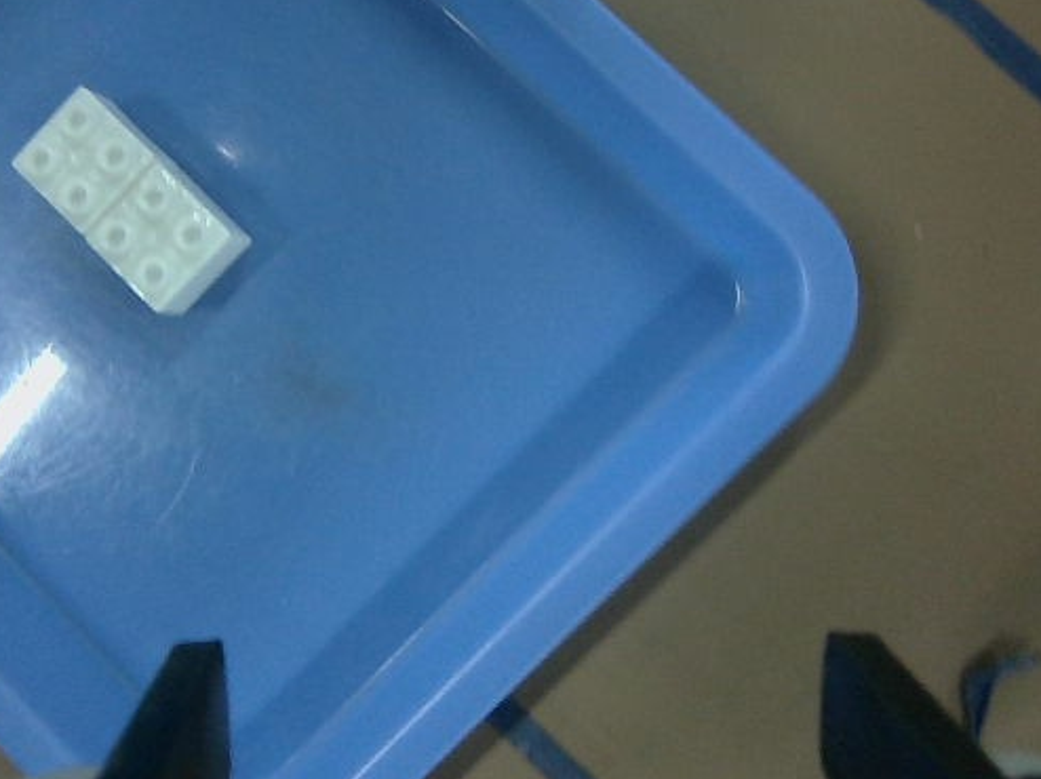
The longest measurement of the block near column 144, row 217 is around 66 mm.
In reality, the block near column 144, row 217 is 33 mm wide.
